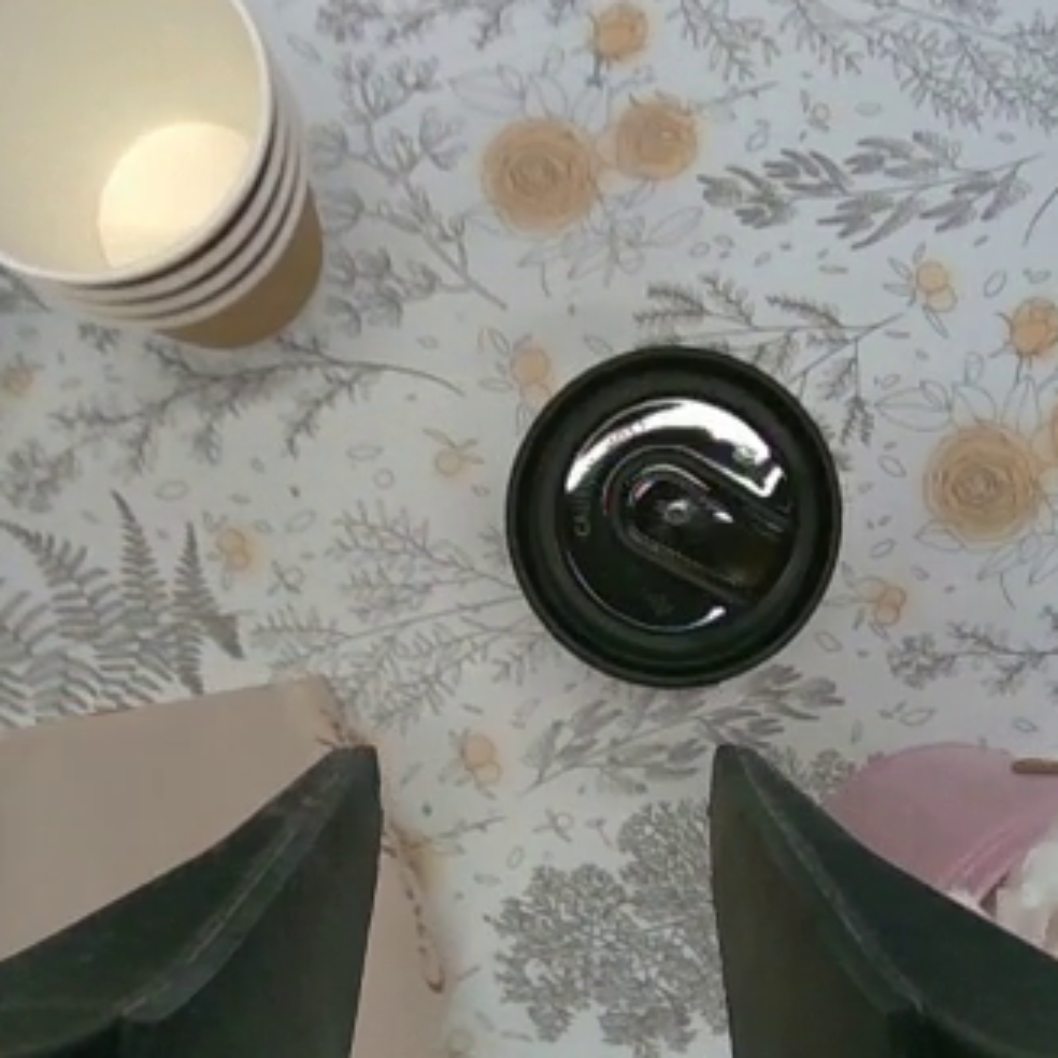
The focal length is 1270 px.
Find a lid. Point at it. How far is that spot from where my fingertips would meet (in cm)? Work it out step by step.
Where the fingertips would meet: at (541, 777), depth ≈ 14.9 cm
Lid: at (669, 485), depth ≈ 32.6 cm
Ahead = object depth − fingertip depth = 32.6 − 14.9 = 17.7 cm
Right of the fingertips ≈ 3.1 cm
Down from the fingertips ≈ -5.2 cm
Straight-line distance = √(ahead² + right² + down²) = √(17.7² + 3.1² + (-5.2)²) = 18.7 cm
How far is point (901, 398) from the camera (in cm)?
42.6
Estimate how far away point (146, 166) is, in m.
0.37
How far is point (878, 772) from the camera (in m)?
0.41
